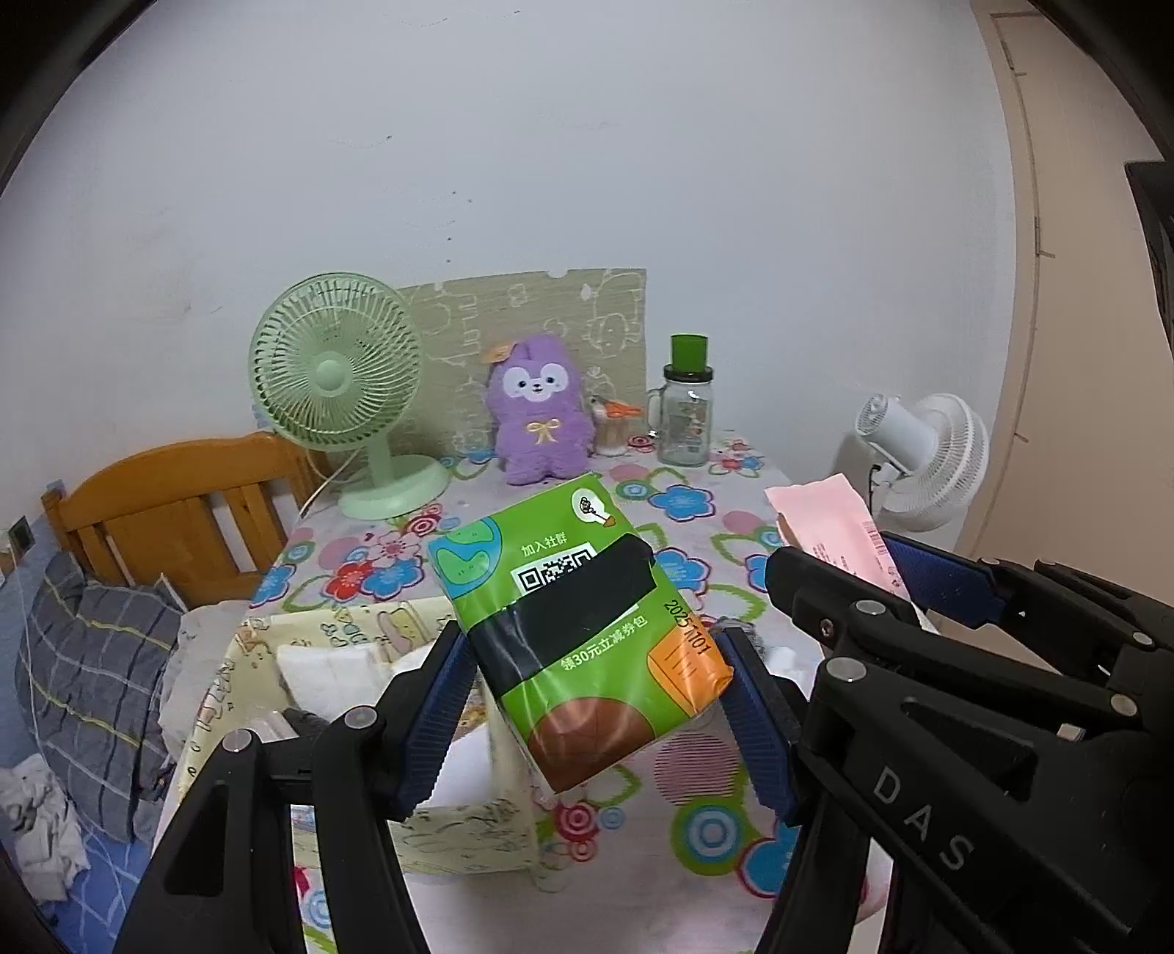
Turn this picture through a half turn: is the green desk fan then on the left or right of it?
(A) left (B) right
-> B
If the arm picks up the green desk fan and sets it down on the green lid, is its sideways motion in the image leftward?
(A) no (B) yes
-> A
